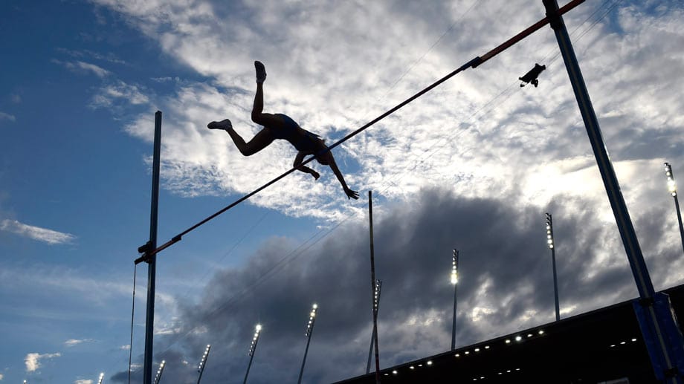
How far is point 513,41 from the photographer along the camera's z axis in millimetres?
6484

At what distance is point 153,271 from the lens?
997 centimetres

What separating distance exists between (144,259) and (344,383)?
57.9 feet

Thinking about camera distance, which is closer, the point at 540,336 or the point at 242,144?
the point at 242,144

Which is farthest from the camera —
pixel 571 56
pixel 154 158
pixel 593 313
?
pixel 593 313

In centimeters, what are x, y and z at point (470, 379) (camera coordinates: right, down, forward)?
(591, 861, 2405)

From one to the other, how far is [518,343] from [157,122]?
1437 centimetres

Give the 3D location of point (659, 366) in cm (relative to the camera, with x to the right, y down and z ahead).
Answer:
(259, 143, 429)

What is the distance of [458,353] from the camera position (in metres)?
19.5

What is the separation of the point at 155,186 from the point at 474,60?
670cm

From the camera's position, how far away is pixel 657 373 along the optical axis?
170 inches

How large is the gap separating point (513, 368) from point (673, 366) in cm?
1924

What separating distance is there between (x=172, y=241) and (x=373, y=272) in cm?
431

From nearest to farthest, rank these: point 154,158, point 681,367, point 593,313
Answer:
point 681,367 < point 154,158 < point 593,313

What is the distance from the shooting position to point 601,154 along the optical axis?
5230 millimetres

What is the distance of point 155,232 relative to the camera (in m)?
10.1

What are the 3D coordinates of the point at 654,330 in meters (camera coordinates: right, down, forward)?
(2.61, 1.16, 4.38)

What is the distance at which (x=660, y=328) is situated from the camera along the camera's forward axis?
4.35 metres

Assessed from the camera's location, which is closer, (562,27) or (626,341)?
(562,27)

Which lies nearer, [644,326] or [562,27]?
[644,326]

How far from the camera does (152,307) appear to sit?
951 cm

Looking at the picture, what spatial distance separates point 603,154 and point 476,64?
7.25 ft

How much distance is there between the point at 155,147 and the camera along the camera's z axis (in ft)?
34.7
